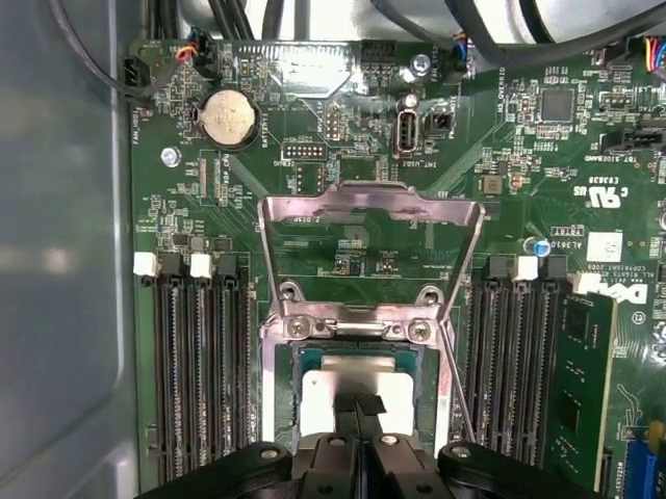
State how much farther from the camera the spot at pixel (282, 231) is than the spot at pixel (87, 213). Roughly is fine. -> 2 centimeters
Give the depth of the spot at pixel (279, 74) relative to the camera. Roughly is fine. -> 16 centimeters
For the log: distance between the spot at pixel (282, 231) and the spot at pixel (87, 213)? Roughly is fine. -> 7 centimeters
What's the range from the camera to the spot at pixel (336, 107)? Roughly is fine. -> 16 centimeters
